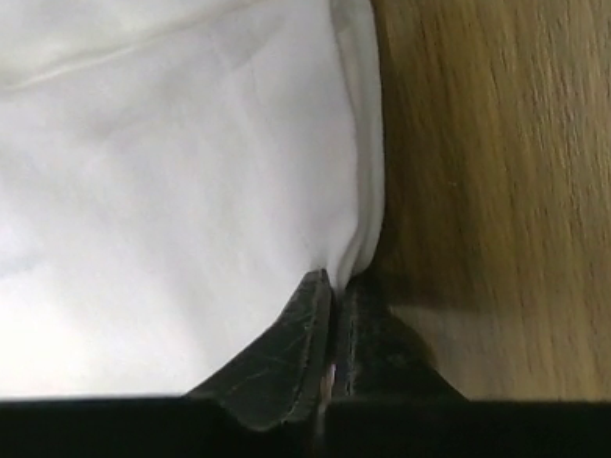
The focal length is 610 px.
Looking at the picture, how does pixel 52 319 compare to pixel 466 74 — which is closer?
pixel 466 74

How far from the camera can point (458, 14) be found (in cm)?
11.7

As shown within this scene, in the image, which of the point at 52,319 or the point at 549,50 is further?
the point at 52,319

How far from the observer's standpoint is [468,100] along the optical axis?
12.3cm

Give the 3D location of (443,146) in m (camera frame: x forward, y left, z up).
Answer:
(0.129, -0.030, 0.018)

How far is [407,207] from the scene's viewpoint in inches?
5.41

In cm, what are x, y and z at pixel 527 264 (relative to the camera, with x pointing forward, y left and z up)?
(13.4, -5.0, -0.8)

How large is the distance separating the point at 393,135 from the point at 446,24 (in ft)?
0.084

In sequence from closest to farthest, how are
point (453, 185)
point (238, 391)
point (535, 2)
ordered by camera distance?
point (238, 391) → point (535, 2) → point (453, 185)

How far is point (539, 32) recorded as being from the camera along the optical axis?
11.4cm

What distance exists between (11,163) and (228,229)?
0.194 ft

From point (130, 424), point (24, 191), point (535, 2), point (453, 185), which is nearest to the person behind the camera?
point (130, 424)

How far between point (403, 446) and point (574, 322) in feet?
0.390

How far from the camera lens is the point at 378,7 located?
0.122 m

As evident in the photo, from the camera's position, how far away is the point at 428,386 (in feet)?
0.258

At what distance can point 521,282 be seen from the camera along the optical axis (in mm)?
136

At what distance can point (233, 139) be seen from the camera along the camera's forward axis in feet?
0.465

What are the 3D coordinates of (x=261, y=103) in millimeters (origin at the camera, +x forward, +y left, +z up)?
(135, 9, 27)

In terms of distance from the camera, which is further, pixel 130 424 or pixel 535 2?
pixel 535 2

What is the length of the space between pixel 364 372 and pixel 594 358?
0.266 ft

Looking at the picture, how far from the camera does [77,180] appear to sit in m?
0.160

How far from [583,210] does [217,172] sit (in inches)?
3.27

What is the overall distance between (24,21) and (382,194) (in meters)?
0.091
